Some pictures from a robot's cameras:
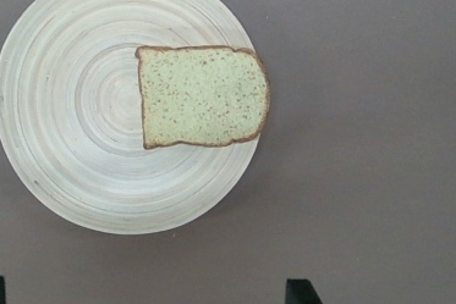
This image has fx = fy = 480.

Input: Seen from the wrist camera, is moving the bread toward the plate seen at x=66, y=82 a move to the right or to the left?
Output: left
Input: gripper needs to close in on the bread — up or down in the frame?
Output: up
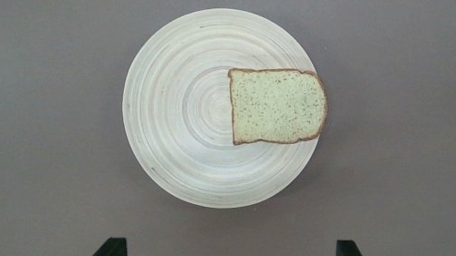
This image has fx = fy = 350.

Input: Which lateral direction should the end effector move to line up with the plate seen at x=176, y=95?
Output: left
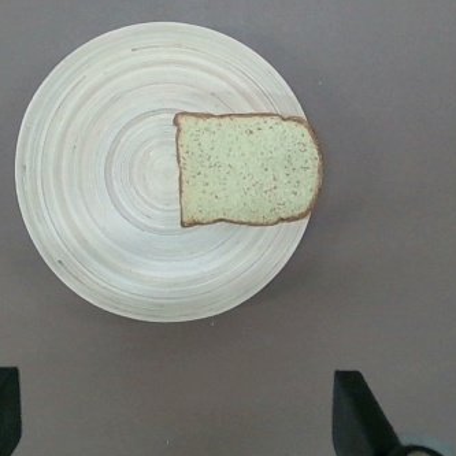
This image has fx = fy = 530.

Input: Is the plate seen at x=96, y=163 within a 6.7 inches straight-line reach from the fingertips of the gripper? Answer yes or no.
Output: no
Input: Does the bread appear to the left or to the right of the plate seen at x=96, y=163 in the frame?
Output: right
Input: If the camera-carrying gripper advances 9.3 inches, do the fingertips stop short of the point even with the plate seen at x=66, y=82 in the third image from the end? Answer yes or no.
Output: yes
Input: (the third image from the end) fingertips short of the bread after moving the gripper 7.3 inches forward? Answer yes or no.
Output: yes
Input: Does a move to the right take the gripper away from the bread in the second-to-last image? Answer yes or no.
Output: no
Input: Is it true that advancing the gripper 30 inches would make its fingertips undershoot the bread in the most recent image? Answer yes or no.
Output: no
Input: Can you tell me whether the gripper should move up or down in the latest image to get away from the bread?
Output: down
